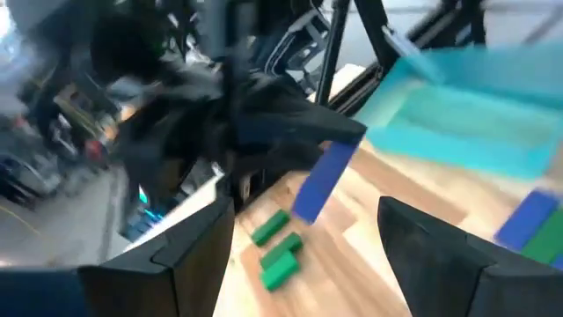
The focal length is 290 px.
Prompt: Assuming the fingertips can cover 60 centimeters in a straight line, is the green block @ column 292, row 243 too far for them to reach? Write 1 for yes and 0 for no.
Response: 0

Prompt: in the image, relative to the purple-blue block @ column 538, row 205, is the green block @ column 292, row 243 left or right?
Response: Left.

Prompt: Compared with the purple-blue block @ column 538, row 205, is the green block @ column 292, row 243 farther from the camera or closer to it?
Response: Farther.

